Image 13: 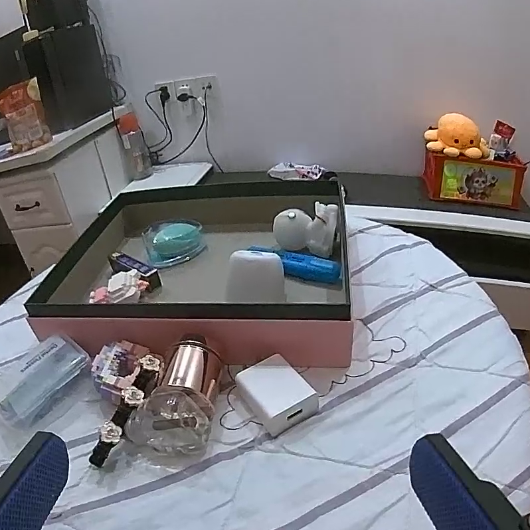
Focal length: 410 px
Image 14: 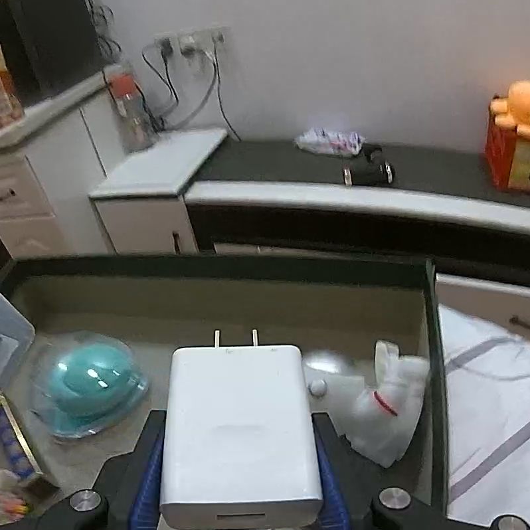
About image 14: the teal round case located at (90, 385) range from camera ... 8.3in
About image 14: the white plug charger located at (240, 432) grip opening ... 1.5in
